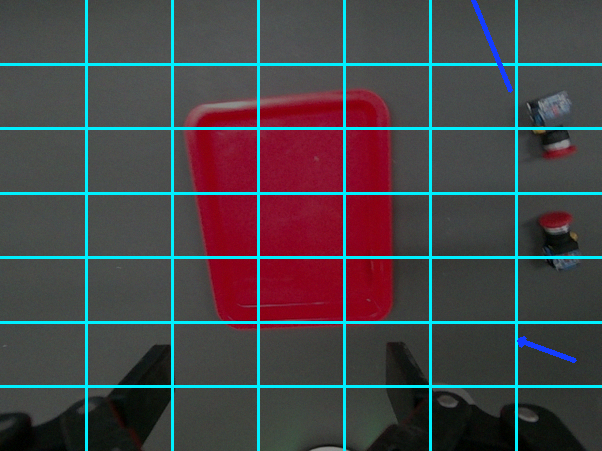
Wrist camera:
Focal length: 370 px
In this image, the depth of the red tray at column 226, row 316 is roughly 0.564 m.
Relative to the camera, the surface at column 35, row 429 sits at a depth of 0.103 m.
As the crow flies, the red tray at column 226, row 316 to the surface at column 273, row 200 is 0.195 m.
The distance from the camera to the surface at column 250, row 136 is 0.500 m.
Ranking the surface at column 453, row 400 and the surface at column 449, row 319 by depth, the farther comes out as the surface at column 449, row 319.
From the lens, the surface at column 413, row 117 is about 0.481 m away.
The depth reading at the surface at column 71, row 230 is 0.560 m.
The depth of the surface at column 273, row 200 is 0.525 m.
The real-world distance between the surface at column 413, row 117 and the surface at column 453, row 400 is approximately 0.438 m.
